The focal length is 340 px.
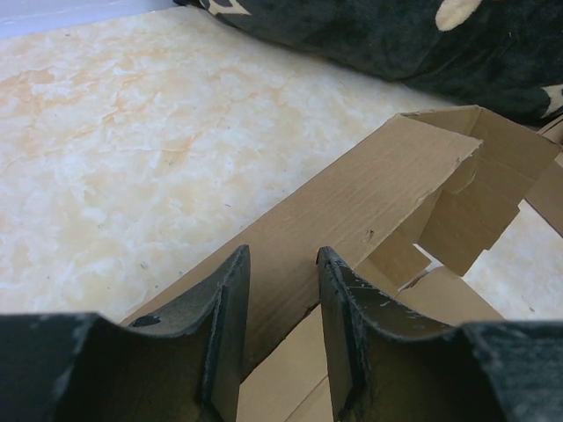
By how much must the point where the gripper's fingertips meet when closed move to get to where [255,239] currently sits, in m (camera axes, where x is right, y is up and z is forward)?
(-0.016, 0.005, 0.021)

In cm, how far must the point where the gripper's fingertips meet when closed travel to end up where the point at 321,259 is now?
2.0

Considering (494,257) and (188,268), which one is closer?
(188,268)

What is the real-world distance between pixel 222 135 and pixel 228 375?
0.362 metres

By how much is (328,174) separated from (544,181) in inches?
15.33

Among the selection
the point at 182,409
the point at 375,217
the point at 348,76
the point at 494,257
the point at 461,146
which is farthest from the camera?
the point at 348,76

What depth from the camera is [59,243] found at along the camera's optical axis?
32.6 centimetres

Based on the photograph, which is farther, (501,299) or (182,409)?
(501,299)

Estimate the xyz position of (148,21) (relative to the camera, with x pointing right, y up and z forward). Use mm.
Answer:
(-199, 275, 492)

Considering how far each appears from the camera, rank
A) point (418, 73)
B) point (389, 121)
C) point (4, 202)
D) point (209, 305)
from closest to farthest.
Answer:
point (209, 305), point (389, 121), point (4, 202), point (418, 73)

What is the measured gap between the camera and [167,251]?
1.120 feet

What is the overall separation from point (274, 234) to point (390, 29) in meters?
0.351

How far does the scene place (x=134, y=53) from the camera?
45.8 centimetres

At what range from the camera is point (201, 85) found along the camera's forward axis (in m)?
0.452

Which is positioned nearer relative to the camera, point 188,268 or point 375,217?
point 375,217

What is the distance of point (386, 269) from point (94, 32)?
48.9cm

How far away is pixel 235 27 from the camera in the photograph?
0.519 meters

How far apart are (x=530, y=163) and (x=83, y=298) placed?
0.388m

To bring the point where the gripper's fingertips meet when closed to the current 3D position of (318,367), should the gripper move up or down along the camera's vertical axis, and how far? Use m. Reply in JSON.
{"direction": "down", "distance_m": 0.124}

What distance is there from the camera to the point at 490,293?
0.385 meters

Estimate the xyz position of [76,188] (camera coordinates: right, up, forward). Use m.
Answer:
(-0.218, 0.024, 0.354)

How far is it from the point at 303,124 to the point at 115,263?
0.278 meters

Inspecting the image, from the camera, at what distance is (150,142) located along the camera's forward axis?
0.396 metres

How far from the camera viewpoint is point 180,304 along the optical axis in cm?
8.6

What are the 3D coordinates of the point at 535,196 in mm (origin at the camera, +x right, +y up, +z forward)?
(331, 20, 451)

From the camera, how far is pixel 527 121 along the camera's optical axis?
0.503m

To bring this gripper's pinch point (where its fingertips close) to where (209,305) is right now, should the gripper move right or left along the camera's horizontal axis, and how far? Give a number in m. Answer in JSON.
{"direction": "left", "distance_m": 0.020}
